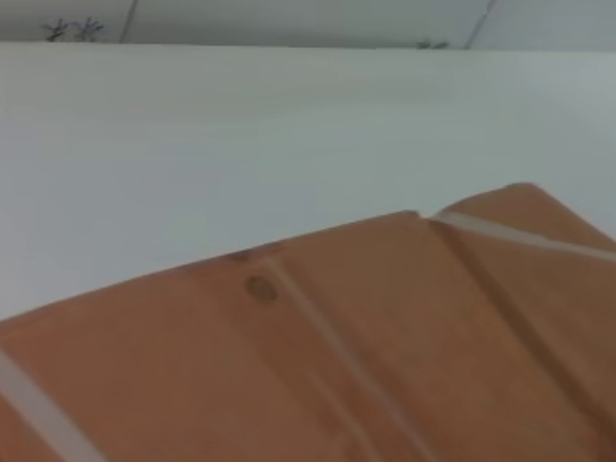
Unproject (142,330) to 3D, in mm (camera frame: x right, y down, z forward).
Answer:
(-58, 35, 375)

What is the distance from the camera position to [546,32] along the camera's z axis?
43.79 inches

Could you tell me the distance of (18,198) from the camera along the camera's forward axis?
0.577 meters

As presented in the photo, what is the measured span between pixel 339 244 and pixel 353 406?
0.100 metres

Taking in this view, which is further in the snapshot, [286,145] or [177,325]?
[286,145]

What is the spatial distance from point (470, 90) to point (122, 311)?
63.1 centimetres

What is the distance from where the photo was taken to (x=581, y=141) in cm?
93.6

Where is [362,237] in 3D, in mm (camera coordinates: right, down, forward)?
(24, 3, 482)

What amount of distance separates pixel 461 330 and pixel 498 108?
51.9 centimetres

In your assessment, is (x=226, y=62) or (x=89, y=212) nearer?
(x=89, y=212)

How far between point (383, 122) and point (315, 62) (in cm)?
9.6

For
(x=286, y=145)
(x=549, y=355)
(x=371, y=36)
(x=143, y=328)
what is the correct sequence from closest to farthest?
(x=143, y=328) < (x=549, y=355) < (x=286, y=145) < (x=371, y=36)

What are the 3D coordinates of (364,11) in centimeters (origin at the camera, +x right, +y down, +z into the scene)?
(4.9, -19.1, 92.7)

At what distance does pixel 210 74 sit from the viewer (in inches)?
31.22

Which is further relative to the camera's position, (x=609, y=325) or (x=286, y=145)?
(x=286, y=145)

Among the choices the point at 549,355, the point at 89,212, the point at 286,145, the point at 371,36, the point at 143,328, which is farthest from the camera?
the point at 371,36

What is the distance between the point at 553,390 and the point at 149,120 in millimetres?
355

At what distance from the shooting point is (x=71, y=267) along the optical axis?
0.543m

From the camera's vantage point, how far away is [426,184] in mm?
763

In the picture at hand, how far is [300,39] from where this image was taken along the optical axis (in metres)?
0.907

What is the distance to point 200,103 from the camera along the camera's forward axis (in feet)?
2.462

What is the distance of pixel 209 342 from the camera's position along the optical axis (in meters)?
0.383
